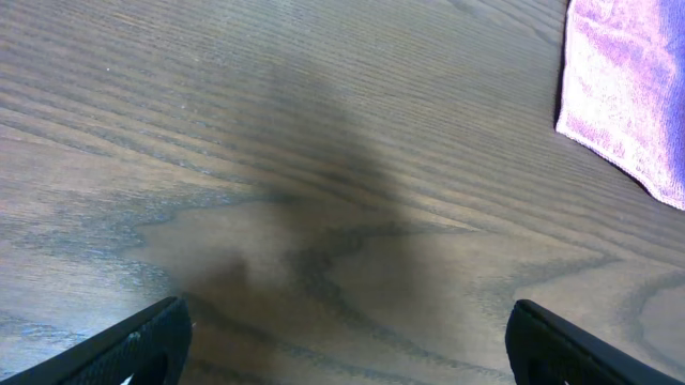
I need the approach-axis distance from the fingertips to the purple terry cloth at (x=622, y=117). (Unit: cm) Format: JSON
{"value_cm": 21.6}

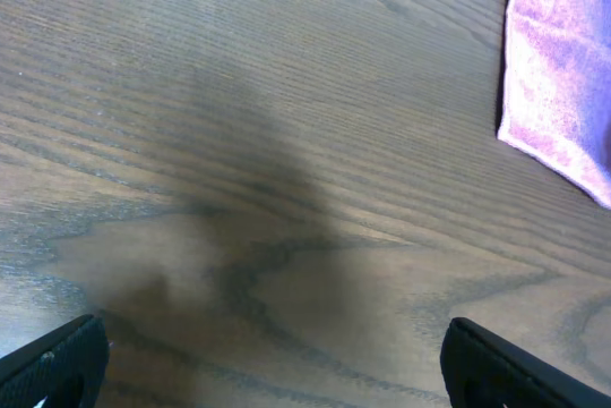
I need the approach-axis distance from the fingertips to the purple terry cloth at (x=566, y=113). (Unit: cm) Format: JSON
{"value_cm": 22.4}

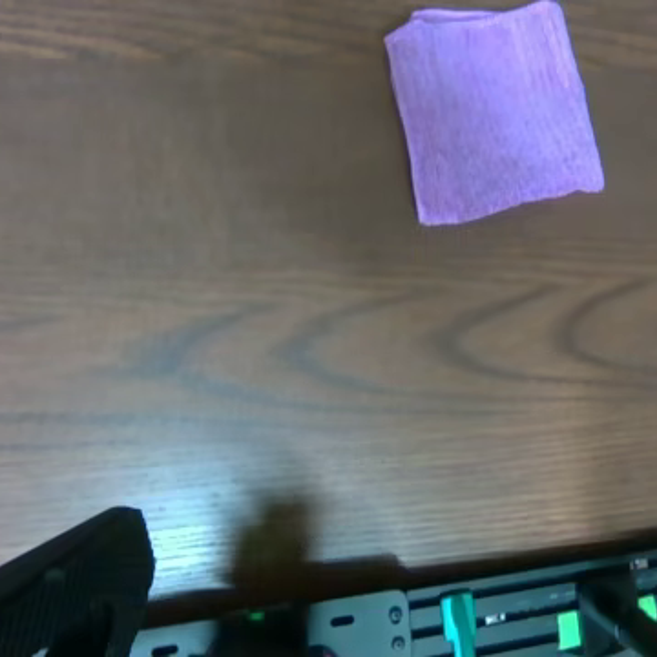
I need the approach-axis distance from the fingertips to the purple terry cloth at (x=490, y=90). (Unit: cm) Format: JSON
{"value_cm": 40.5}

